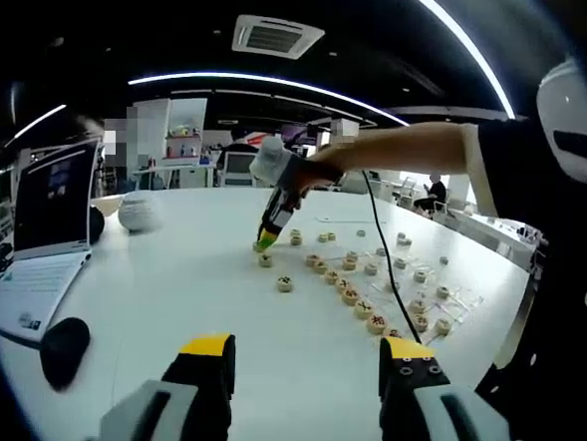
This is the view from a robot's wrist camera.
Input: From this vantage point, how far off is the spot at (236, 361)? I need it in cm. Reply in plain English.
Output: Depth: 16.6 cm.
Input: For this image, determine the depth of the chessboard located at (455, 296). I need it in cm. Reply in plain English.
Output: It's about 29.4 cm away.
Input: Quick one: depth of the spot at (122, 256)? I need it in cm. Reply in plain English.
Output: 30.8 cm.
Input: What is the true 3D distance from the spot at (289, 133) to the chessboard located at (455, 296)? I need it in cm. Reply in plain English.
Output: I'd say 337.5 cm.
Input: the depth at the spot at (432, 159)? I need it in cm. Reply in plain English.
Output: Approximately 27.3 cm.
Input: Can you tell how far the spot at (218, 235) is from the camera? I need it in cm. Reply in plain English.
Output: About 45.6 cm.
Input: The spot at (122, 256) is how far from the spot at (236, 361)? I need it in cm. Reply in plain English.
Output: Looks like 32.5 cm.
